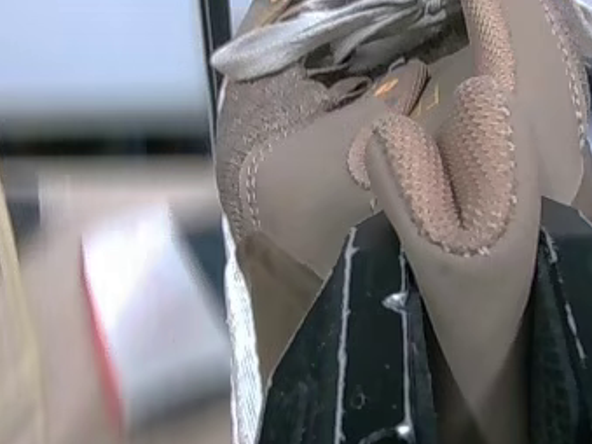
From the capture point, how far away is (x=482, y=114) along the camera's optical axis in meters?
0.077

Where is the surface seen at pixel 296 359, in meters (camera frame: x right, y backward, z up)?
(0.000, -0.067, -0.013)

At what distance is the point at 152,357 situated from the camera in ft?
1.216

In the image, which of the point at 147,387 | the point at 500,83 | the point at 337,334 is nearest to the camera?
the point at 337,334

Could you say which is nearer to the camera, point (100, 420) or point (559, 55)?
point (559, 55)

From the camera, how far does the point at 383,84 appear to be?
12.4 cm

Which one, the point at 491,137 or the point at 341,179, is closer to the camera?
the point at 491,137

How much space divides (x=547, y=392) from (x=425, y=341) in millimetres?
13

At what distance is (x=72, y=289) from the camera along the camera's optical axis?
19.15 inches

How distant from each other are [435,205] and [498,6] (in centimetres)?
4.9

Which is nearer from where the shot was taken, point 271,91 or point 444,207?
point 444,207

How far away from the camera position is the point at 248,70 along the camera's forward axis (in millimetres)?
143

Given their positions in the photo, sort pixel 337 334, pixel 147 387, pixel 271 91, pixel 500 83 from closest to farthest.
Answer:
pixel 337 334 → pixel 500 83 → pixel 271 91 → pixel 147 387

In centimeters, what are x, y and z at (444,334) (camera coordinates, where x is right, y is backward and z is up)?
(1.5, -7.0, -1.2)

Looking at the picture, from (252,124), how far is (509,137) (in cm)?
6.9

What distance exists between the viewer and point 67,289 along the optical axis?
0.487m

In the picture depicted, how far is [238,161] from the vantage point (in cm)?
12.9

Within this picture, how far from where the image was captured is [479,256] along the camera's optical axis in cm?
6.6

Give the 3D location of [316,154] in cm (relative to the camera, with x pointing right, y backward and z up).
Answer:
(0.4, -11.6, 1.1)

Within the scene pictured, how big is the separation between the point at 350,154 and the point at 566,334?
0.177 feet

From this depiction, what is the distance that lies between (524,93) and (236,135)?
0.060 metres

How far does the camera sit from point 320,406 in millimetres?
63
